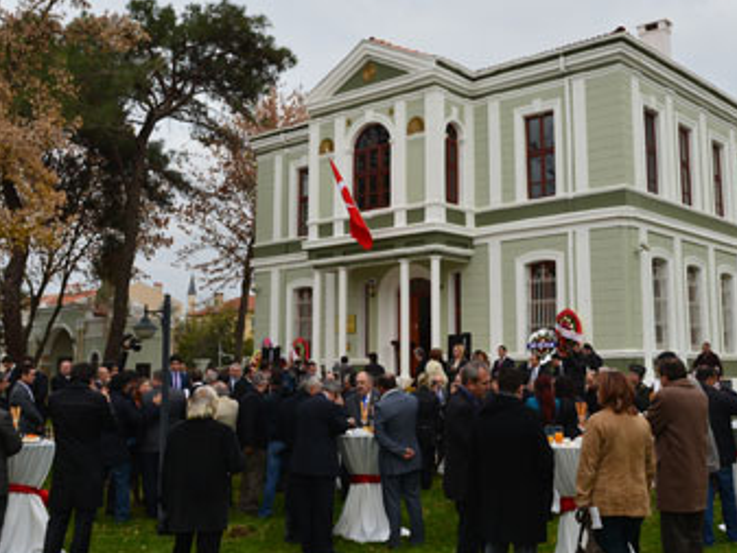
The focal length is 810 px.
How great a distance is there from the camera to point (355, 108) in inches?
915

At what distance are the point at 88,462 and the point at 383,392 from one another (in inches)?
132

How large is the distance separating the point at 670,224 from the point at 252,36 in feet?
52.2

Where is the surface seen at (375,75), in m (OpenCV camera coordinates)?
(0.21, -5.60, 22.77)

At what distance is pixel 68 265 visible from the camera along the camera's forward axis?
104 ft

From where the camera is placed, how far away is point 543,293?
67.6 feet

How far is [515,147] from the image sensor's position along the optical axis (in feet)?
69.9

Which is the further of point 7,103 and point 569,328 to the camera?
point 7,103

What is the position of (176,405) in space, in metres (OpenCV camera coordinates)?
(-2.32, 1.57, 10.06)

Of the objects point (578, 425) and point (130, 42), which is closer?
point (578, 425)

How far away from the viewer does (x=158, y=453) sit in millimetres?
10051

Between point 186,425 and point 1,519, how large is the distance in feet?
7.89

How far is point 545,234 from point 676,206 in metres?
3.80

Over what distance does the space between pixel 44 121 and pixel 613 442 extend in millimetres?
17174

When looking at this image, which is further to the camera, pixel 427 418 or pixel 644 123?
pixel 644 123

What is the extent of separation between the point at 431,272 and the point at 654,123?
23.5 ft

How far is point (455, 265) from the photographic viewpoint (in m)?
22.1

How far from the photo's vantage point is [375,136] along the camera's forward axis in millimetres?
22831

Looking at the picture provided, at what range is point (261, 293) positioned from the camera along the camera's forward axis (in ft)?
89.3

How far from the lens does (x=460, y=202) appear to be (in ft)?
71.7

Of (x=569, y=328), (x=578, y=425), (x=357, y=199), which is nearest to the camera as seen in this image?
(x=578, y=425)

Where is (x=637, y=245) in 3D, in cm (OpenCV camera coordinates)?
(654, -75, 1924)

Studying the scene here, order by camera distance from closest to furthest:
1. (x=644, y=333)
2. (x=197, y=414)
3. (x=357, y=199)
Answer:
1. (x=197, y=414)
2. (x=644, y=333)
3. (x=357, y=199)
